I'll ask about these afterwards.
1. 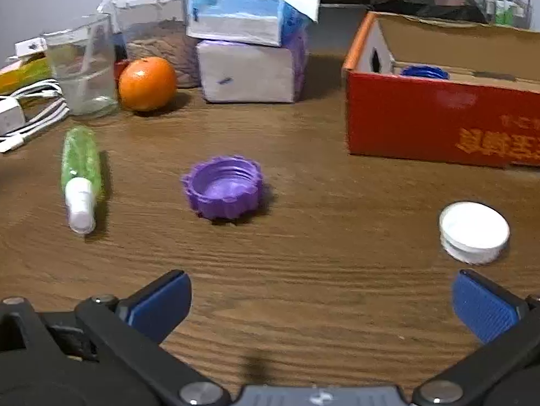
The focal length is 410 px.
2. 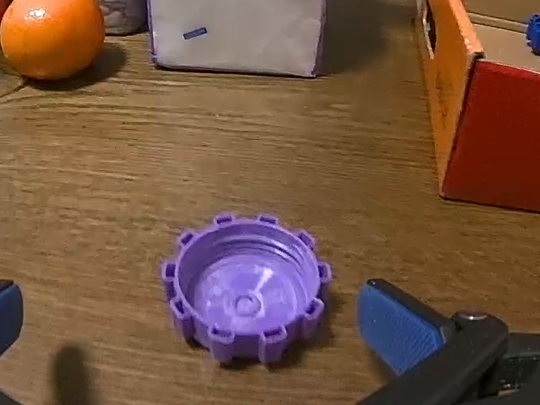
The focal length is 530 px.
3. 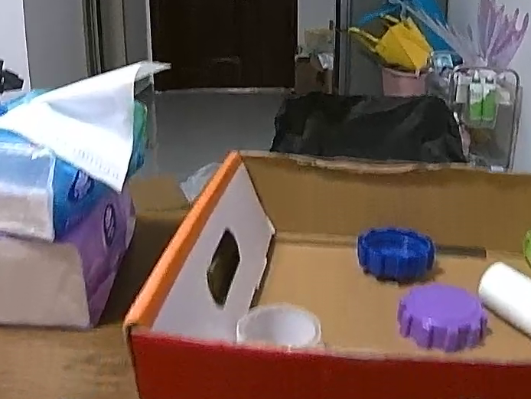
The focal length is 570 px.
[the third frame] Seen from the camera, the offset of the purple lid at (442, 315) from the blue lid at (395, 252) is 1.2 cm to the right, 3.7 cm down and 7.4 cm back.
